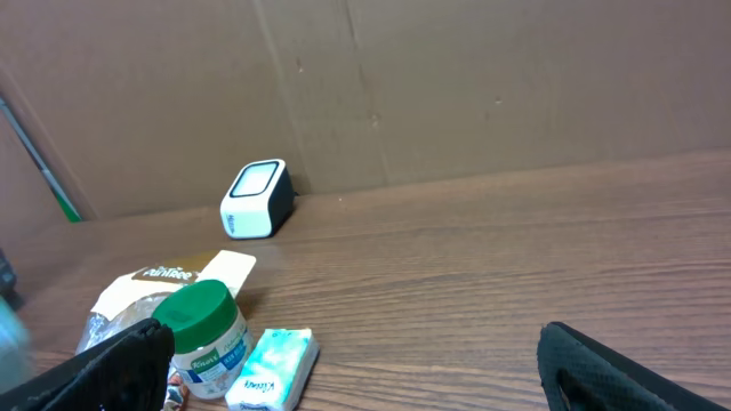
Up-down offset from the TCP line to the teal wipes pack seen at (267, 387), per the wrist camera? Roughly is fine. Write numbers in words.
Down: one hundred seventy-seven millimetres
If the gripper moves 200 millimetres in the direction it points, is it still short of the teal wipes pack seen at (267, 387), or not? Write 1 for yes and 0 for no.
0
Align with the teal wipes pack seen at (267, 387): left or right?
Left
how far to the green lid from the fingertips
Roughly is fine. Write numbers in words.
Two hundred fifty-four millimetres
